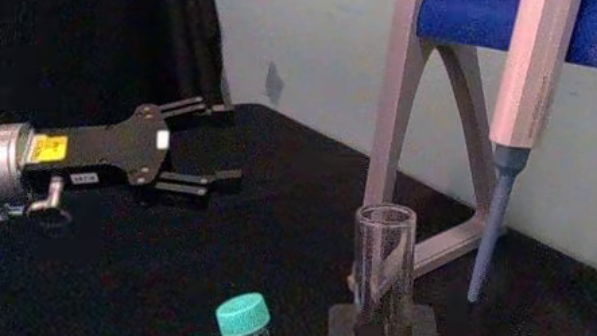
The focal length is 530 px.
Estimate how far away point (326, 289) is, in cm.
43.9
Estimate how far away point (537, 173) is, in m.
0.469
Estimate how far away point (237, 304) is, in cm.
23.3
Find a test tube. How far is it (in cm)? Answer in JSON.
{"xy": [384, 226], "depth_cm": 13.8}
